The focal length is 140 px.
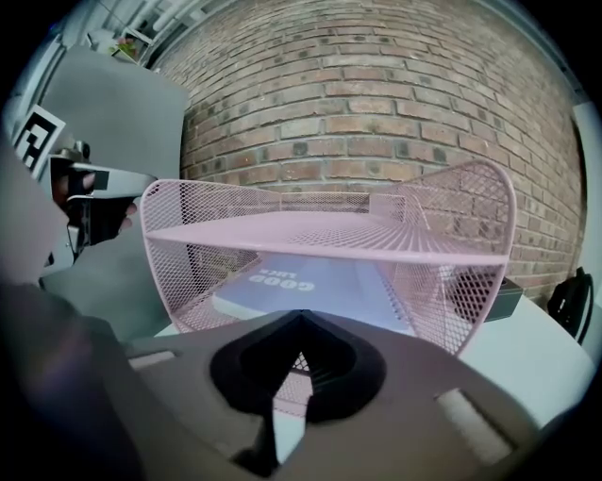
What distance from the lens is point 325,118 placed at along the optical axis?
11.78 inches

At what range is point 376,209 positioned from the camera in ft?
1.05

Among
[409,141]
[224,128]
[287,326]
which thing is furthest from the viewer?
[224,128]

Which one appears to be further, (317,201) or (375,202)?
(317,201)

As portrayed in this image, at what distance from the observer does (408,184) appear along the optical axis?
28.6cm

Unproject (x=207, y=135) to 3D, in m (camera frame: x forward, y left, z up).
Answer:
(0.402, 0.346, 0.389)

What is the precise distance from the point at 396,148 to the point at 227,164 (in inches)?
19.23

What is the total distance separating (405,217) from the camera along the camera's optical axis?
30.5 centimetres

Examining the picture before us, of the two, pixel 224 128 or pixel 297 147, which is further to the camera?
pixel 224 128

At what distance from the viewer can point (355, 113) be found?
276 mm

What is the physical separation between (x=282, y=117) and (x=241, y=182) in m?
0.23

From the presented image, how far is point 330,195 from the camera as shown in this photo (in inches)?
13.65

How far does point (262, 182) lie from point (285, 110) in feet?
0.71

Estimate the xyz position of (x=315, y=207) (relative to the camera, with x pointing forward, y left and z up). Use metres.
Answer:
(0.363, -0.038, 0.084)

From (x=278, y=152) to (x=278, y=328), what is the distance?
40.7 centimetres

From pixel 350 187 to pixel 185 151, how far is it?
2.192 feet

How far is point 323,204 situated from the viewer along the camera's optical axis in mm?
356

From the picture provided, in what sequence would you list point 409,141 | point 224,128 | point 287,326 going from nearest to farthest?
1. point 287,326
2. point 409,141
3. point 224,128

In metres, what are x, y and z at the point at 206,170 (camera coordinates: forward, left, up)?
(0.438, 0.346, 0.257)

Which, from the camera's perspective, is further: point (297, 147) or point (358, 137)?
point (297, 147)

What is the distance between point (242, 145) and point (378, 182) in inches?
15.85

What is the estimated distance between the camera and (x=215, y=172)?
427mm

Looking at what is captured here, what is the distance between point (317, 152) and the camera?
328 mm
